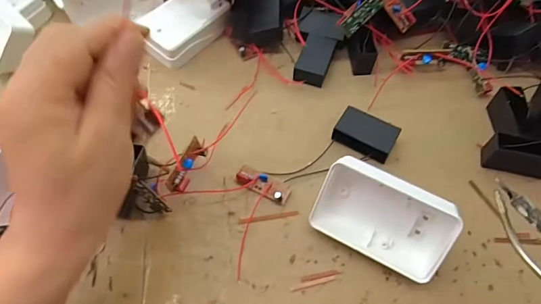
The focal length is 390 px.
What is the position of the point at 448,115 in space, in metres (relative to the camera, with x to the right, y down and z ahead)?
(0.161, -0.033, 0.354)

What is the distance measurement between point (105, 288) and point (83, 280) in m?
0.02

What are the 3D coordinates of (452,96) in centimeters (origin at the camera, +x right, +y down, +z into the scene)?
(16.9, -5.2, 36.2)

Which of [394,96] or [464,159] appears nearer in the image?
[464,159]

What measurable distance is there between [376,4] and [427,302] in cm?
25.0

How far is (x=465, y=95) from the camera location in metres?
0.36

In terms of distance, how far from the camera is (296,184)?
12.26 inches

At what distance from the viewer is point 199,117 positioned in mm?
348

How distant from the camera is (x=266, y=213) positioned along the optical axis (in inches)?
11.93

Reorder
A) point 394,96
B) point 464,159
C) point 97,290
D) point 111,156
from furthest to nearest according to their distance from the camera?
point 394,96 → point 464,159 → point 97,290 → point 111,156

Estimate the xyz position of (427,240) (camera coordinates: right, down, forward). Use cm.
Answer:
(11.2, 6.3, 27.7)

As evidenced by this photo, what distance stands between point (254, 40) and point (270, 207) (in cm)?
17.0

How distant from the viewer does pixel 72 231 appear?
19.0 centimetres

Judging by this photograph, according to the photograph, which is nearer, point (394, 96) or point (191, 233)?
point (191, 233)

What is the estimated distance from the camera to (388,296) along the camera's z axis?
271 mm

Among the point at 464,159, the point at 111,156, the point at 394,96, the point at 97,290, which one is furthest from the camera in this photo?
the point at 394,96

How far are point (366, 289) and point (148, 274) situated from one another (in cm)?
15.5

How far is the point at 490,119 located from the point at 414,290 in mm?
171

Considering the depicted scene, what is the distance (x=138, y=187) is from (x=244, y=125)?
10.8 centimetres

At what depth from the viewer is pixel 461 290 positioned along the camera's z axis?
274 mm

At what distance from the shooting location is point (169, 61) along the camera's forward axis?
0.37 m

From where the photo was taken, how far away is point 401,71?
1.207ft

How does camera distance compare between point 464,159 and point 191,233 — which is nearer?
point 191,233
